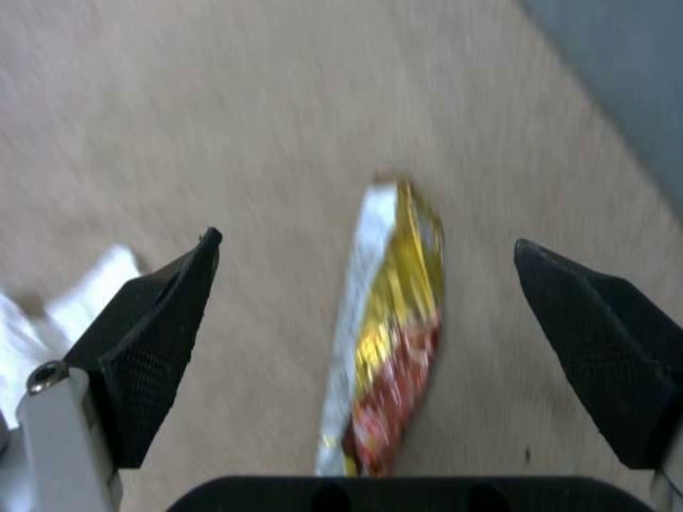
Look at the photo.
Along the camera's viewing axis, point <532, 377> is 166 millimetres out.
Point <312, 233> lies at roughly 210 millimetres from the camera.
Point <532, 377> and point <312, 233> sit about 130 millimetres from each other.
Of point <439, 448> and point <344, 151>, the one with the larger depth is point <344, 151>.
